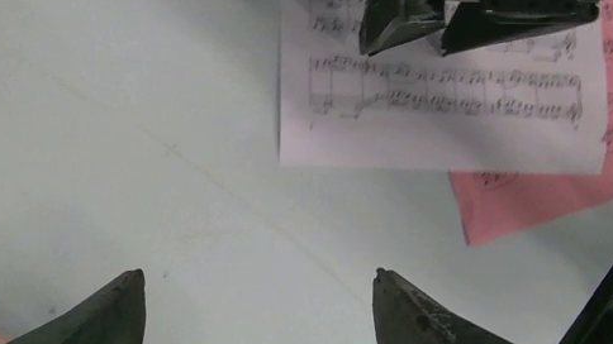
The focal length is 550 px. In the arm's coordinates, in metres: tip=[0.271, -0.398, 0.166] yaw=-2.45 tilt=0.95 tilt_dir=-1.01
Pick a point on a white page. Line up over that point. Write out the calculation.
White page: pixel (495, 110)
Where the gripper would land: (212, 265)
Offset right in the picture ≈ 0.173 m
Offset up in the picture ≈ 0.093 m
Picture right, in the arm's axes = (cos(yaw), sin(yaw)) = (cos(-2.45), sin(-2.45)) = (-0.770, -0.638)
Picture up, in the arm's axes = (-sin(yaw), cos(yaw)) = (0.638, -0.770)
Move = offset right × picture right + offset up × picture up = 0.173 × (-0.770, -0.638) + 0.093 × (0.638, -0.770) = (-0.074, -0.182) m
New position = tip + move = (0.271, -0.398) + (-0.074, -0.182) = (0.197, -0.580) m
Distance to move = √((-0.074)² + (-0.182)²) = 0.196 m
Already lined up (within 0.02 m)? 0.196 ≥ 0.02, so no
